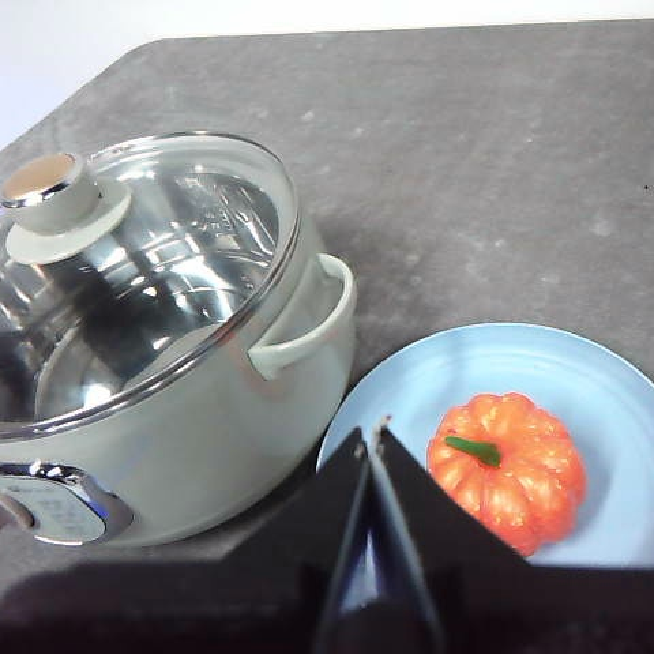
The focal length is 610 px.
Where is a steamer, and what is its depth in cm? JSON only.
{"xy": [196, 423], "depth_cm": 29.5}
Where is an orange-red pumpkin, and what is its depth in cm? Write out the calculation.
Pixel: (510, 468)
Endpoints: (447, 412), (575, 517)
Apparent size = √((575 - 447)² + (517 - 412)²) = 166 px
Real size ≈ 7.9 cm
Distance from the camera = focal length × real size / apparent size = 610 × 7.9 / 166 = 29.0 cm
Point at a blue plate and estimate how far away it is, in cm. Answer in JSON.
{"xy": [632, 423], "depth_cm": 34.7}
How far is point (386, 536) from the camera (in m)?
0.10
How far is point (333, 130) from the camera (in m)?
0.66
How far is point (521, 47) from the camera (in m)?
0.68
